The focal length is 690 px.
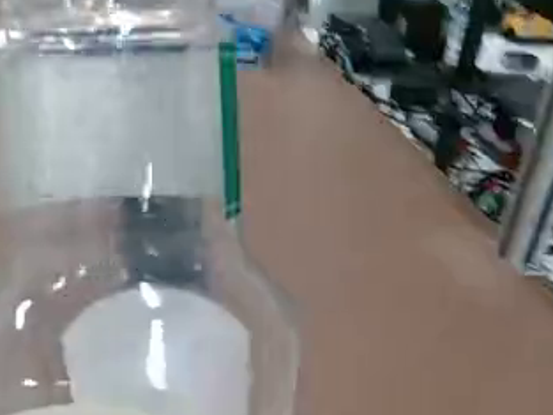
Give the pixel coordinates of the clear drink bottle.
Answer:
[106, 391]

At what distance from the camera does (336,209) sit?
0.855 metres

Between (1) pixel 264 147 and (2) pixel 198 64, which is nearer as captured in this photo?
(2) pixel 198 64

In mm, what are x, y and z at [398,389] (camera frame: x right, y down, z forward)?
(99, 149, 560)

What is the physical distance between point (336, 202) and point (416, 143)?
10.94 inches

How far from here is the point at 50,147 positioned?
9.9 centimetres

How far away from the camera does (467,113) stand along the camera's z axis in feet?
3.623

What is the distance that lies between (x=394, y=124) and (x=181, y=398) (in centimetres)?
111.0

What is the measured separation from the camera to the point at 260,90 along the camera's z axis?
1266mm

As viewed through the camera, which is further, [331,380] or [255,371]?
[331,380]

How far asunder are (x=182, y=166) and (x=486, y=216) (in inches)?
32.73

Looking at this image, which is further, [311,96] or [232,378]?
[311,96]

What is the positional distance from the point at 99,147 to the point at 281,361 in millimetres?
45

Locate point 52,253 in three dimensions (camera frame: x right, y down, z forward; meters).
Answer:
(-0.034, 0.007, 0.100)

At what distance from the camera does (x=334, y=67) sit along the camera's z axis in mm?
1465

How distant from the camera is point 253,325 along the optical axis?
0.108 m

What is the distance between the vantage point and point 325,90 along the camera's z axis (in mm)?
1304

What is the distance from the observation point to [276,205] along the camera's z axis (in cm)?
84.6
